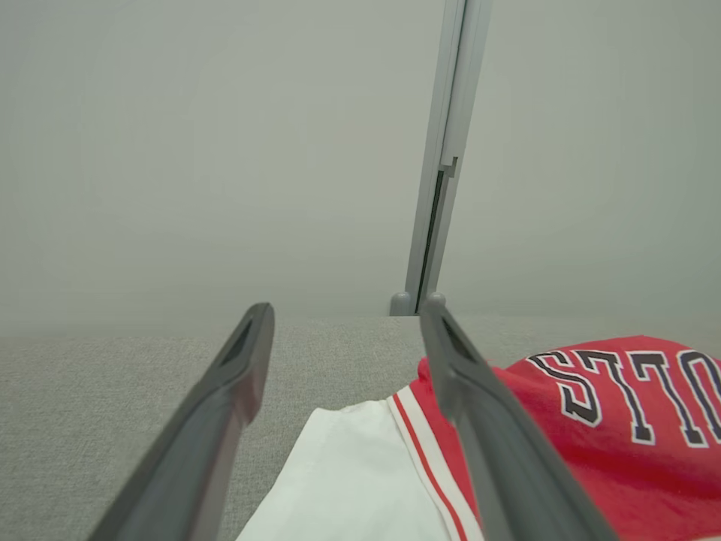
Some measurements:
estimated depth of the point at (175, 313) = 0.709 metres
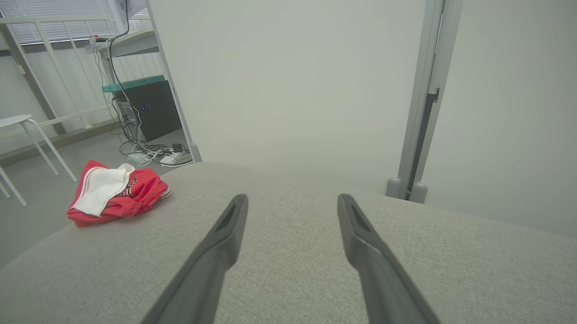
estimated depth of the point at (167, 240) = 0.344 metres
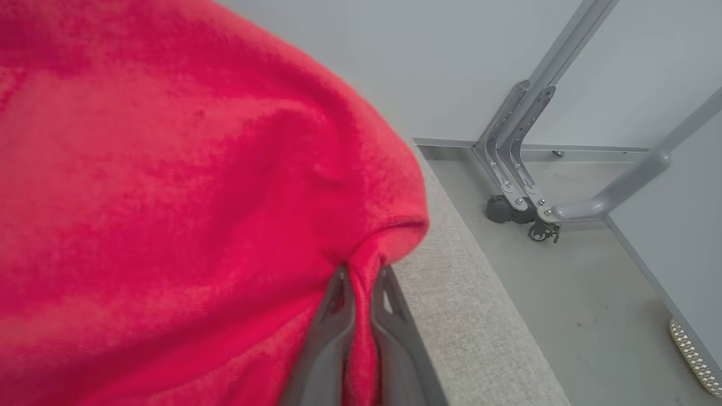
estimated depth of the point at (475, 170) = 0.822 metres
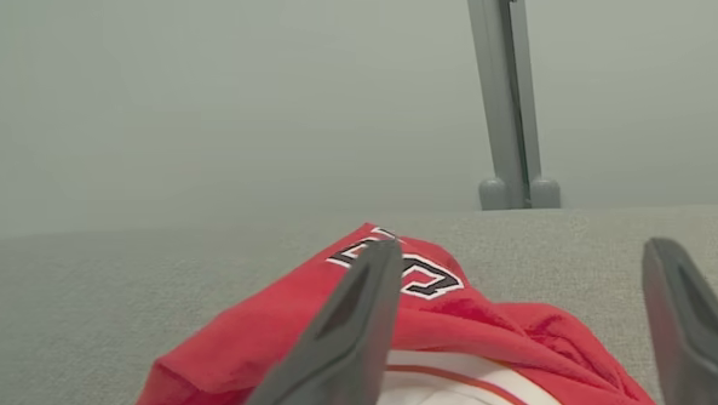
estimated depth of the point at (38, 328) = 0.471 metres
